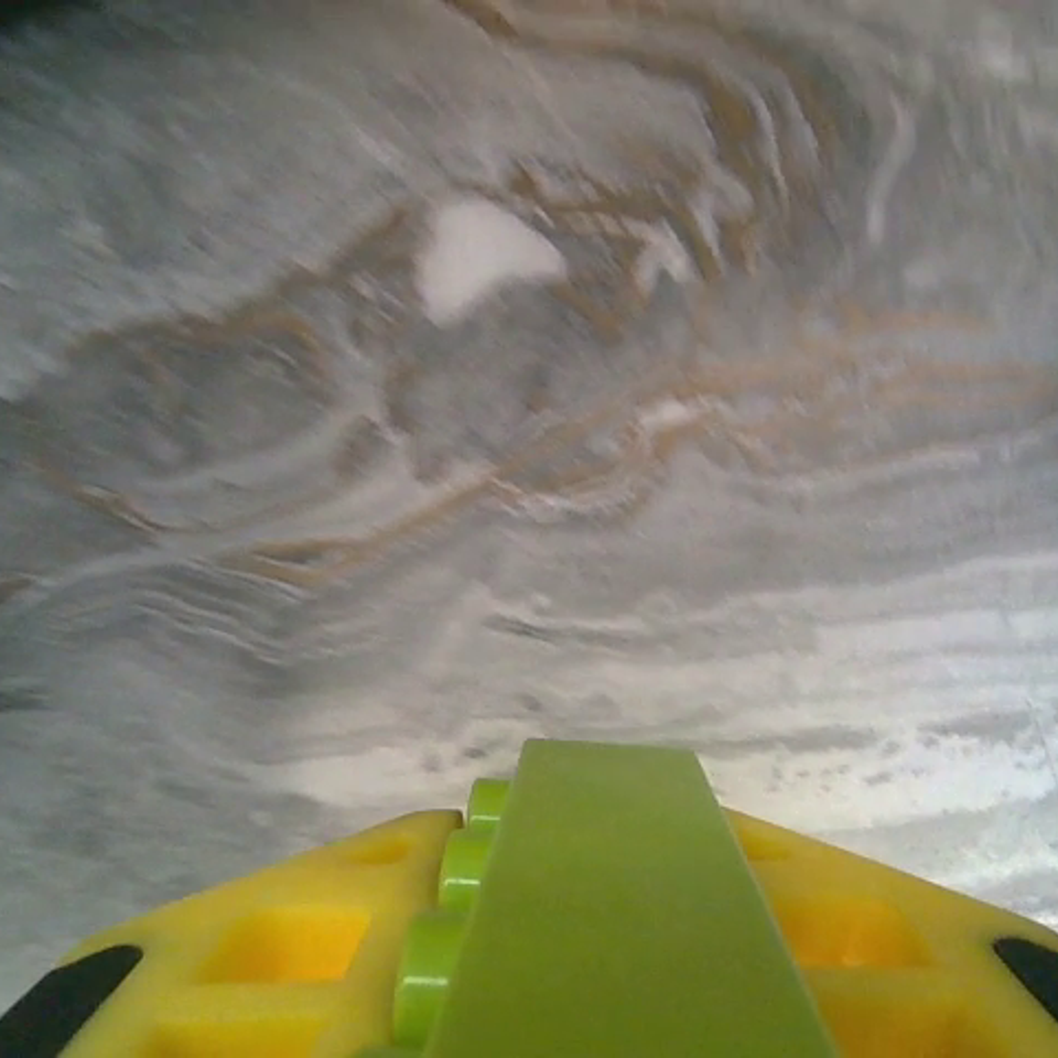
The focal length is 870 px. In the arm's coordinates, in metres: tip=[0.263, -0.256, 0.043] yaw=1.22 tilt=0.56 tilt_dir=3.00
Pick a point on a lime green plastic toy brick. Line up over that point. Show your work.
Lime green plastic toy brick: pixel (602, 924)
Going straight down, the gripper lands at: (558, 855)
Offset right in the image ~ 0.007 m
Offset up in the image ~ 0.004 m
Image right, in the arm's axes = (cos(yaw), sin(yaw)) = (cos(1.22), sin(1.22)) = (0.344, 0.939)
Image up, in the arm's axes = (-sin(yaw), cos(yaw)) = (-0.939, 0.344)
Move = offset right * image right + offset up * image up = 0.007 * (0.344, 0.939) + 0.004 * (-0.939, 0.344) = (-0.001, 0.008) m
Goal = tip + move = (0.263, -0.256) + (-0.001, 0.008) = (0.262, -0.248) m
Length of the move = sqrt((-0.001)**2 + 0.008**2) = 0.008 m
Already lined up (within 0.02 m)? 0.008 < 0.02, so yes
